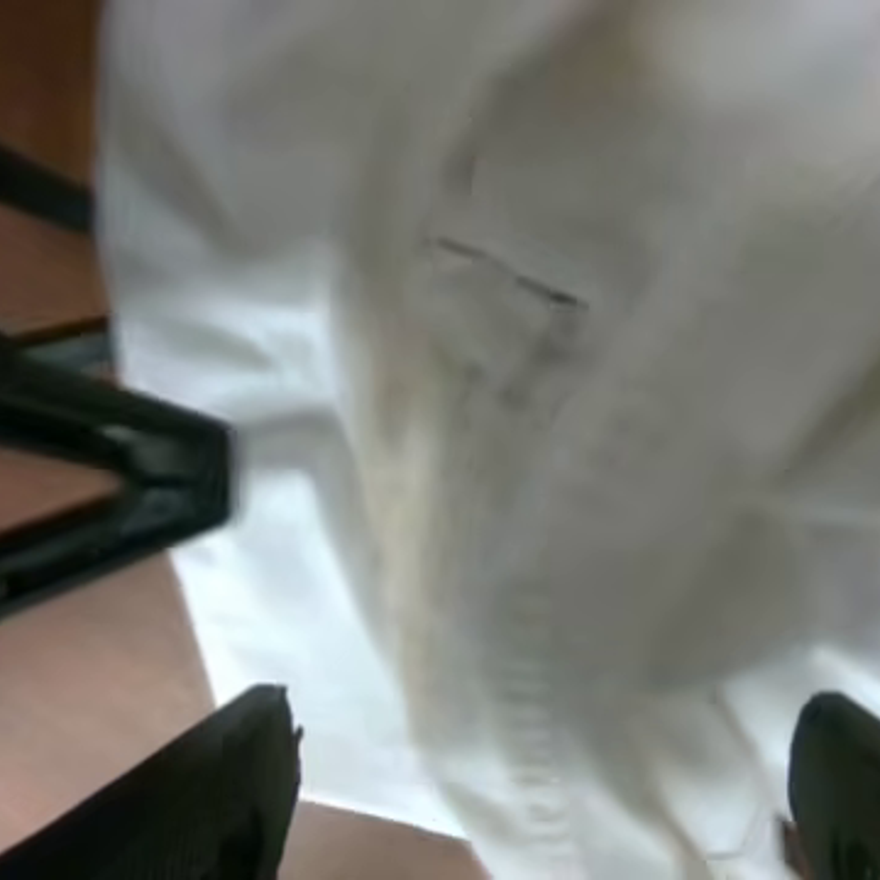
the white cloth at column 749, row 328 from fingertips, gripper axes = right: 33 mm, up: 33 mm and forward: 53 mm
